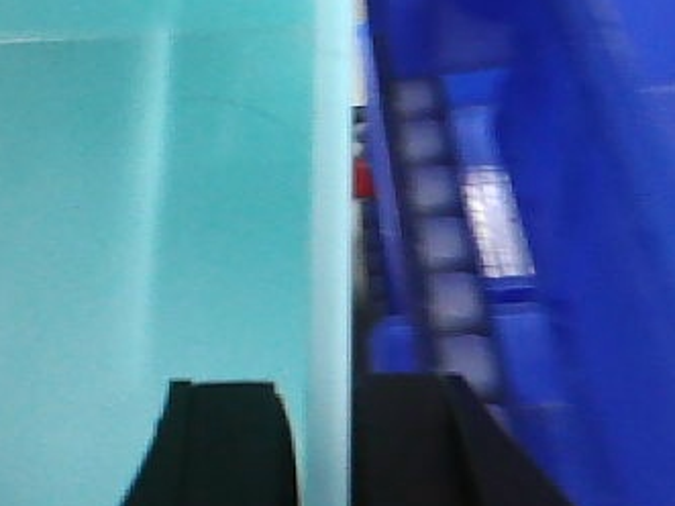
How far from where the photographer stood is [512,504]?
0.296 ft

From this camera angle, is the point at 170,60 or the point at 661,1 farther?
the point at 661,1

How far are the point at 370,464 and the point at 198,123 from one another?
0.147 m

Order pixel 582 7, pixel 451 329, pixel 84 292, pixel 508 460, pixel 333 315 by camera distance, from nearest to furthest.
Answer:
pixel 508 460, pixel 333 315, pixel 84 292, pixel 582 7, pixel 451 329

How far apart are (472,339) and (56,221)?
1.012ft

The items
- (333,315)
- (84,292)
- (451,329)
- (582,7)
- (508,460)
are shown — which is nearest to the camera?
(508,460)

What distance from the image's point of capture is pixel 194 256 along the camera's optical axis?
215 mm

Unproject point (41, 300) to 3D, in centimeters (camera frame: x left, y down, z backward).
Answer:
(6.1, 1.0, -21.0)

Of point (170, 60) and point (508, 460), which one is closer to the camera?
point (508, 460)

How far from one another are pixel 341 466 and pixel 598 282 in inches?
11.88

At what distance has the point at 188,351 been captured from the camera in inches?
8.40

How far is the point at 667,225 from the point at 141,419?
167 millimetres

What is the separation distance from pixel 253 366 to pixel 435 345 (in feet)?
0.905

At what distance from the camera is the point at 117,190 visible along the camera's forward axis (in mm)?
222

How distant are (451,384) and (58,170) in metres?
0.139

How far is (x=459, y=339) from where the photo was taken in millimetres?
494

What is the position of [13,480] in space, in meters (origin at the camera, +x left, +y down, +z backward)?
(0.065, 0.045, -0.206)

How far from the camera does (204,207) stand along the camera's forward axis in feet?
0.721

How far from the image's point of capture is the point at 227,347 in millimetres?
216

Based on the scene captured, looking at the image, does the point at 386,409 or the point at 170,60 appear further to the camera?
the point at 170,60

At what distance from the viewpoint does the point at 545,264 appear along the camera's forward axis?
479mm

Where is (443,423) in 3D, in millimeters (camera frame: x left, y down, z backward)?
(-11, 17, -105)

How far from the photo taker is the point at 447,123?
1.929 ft
